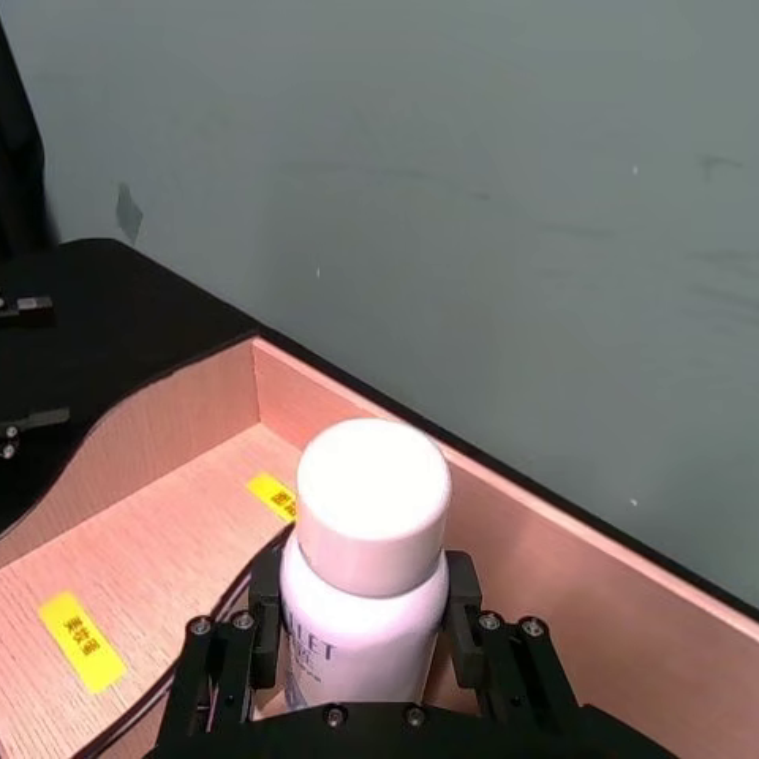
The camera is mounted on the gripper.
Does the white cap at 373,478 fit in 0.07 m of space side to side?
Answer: Yes
